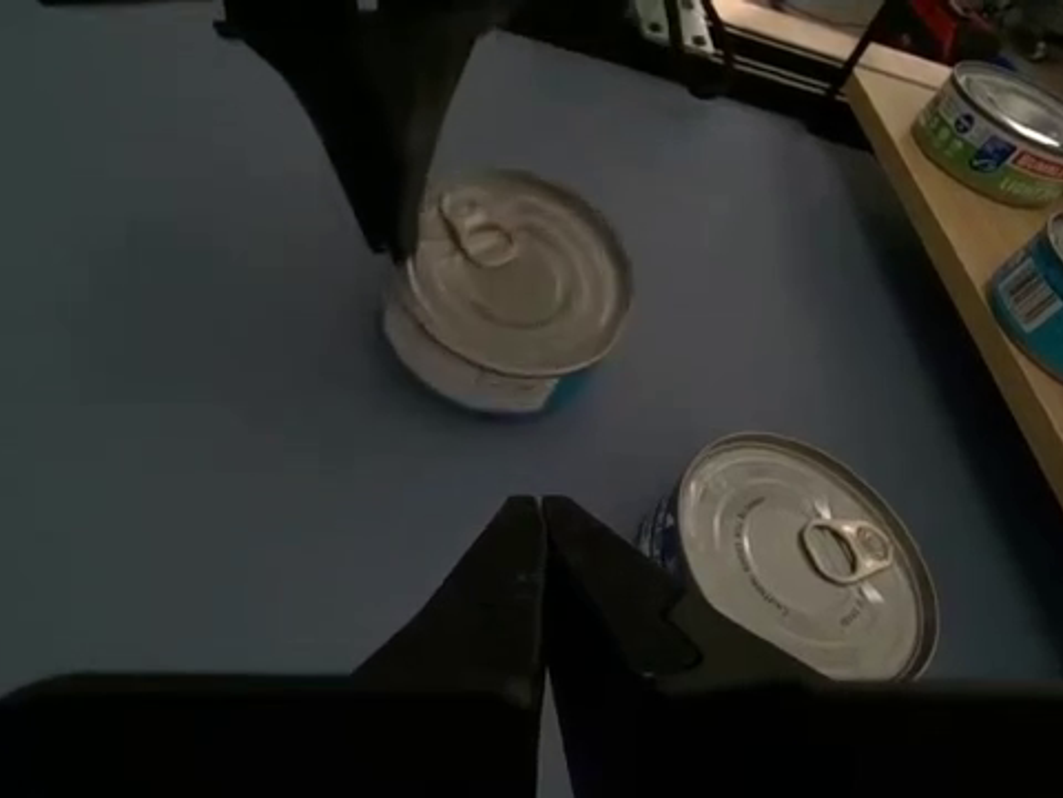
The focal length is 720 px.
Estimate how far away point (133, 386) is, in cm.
22.8
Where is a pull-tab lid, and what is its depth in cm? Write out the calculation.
Location: (521, 280)
Edge pixels: (417, 250), (630, 300)
Span in pixels = sqrt((630 - 417)**2 + (300 - 250)**2) = 219 px
Actual span ~ 7.2 cm
Depth = focal length * actual span / span in pixels = 720 * 7.2 / 219 = 23.7 cm
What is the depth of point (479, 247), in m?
0.235
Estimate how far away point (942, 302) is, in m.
0.381
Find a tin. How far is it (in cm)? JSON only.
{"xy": [773, 530], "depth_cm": 21.8}
